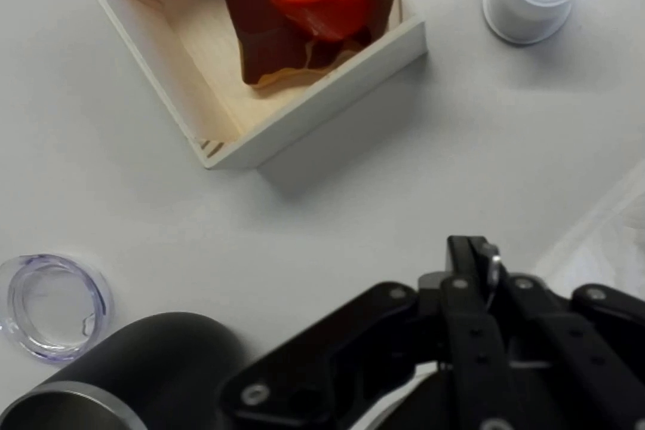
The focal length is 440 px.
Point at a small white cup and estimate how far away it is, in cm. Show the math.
Pixel: (524, 21)
Endpoints: (487, 22), (564, 22)
Size in pixels = 564 - 487 = 77 px
Physical size ≈ 4.2 cm
Distance = focal length × physical size / size in pixels = 440 × 4.2 / 77 = 24.0 cm
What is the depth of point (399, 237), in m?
0.278
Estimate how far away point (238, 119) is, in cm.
27.8
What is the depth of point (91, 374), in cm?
20.5
